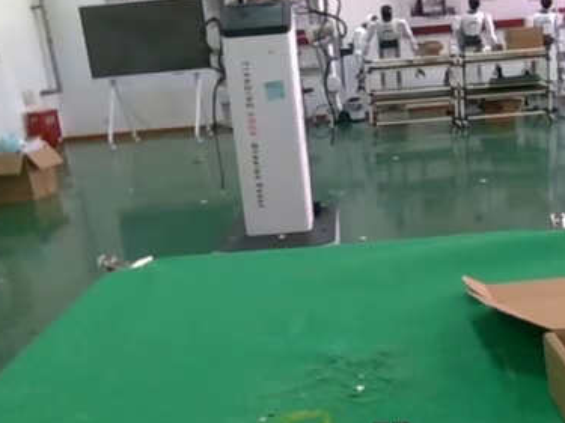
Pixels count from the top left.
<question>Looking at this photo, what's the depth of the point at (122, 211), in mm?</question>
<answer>4341 mm</answer>
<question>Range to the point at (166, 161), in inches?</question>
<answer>224.8 in</answer>
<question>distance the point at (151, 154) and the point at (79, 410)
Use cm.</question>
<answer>564.4 cm</answer>
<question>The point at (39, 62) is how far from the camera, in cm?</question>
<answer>702.6 cm</answer>
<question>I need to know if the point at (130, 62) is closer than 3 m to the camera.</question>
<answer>No</answer>
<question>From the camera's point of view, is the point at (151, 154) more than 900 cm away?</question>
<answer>No</answer>
